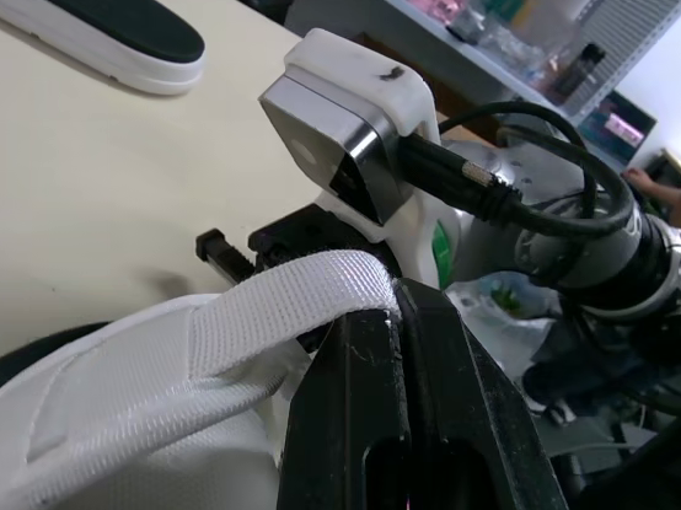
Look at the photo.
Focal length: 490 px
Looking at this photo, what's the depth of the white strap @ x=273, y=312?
0.079 m
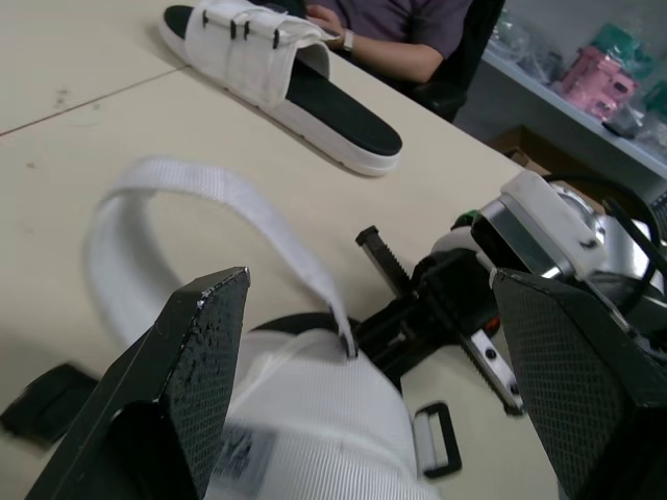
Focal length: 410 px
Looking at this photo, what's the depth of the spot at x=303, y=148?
0.374 m
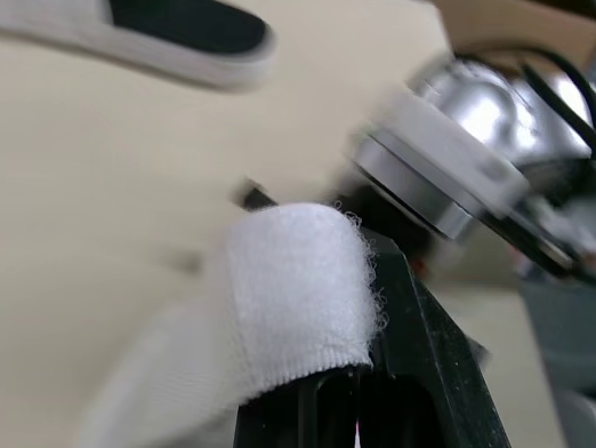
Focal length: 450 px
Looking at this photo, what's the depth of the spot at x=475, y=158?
0.138 m
